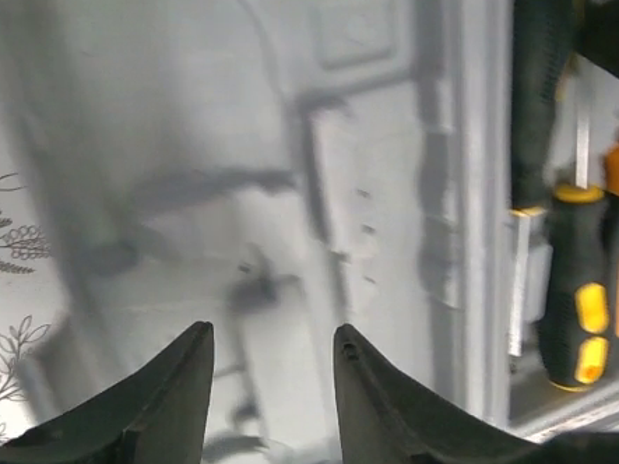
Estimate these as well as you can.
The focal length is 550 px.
Is the horizontal gap from the screwdriver @ (574,324) to the left edge bigger than half the image width? Yes.
Is the screwdriver @ (574,324) lost if only the left half of the frame is kept? Yes.
